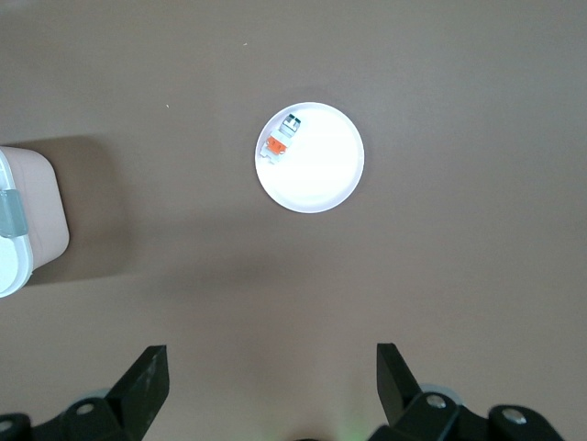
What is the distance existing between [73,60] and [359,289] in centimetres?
63.5

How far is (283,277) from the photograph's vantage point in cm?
65.4

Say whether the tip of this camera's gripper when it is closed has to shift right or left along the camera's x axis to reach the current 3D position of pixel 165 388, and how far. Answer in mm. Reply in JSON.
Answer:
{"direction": "left", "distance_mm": 43}

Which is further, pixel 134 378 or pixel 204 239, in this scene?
pixel 204 239

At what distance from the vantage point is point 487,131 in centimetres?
60.2

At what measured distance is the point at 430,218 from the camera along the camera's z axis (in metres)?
0.629

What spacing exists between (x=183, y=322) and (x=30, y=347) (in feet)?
1.019

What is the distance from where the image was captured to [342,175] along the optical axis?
61.2 cm

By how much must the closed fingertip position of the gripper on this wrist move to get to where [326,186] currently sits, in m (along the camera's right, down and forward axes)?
(0.064, -0.120, 0.454)

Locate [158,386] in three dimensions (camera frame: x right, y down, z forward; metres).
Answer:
(-0.055, 0.065, 0.140)

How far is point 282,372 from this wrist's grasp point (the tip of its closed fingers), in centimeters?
57.2

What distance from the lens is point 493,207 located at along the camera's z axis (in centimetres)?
62.4

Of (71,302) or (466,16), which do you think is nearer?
(466,16)

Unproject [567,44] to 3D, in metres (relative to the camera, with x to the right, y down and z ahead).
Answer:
(0.444, -0.289, 0.576)

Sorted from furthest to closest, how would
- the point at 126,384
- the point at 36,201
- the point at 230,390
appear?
1. the point at 230,390
2. the point at 36,201
3. the point at 126,384

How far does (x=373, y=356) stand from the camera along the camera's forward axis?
0.678 meters

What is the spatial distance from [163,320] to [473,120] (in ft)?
2.176

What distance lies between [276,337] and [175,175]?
35.1 centimetres

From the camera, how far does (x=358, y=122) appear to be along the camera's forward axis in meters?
0.603

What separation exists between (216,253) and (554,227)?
0.608 meters

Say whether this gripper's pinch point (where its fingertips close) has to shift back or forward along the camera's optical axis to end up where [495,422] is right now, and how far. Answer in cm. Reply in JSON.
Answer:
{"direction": "back", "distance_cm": 6.9}

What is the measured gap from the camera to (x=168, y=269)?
65.5 cm

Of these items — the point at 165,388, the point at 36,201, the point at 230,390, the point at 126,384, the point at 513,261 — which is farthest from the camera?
the point at 230,390

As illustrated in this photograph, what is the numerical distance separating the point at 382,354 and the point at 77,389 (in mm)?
780

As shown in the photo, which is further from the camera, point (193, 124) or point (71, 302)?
point (71, 302)

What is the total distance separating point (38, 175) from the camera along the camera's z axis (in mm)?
562

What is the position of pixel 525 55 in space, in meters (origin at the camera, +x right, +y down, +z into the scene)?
(0.379, -0.274, 0.580)
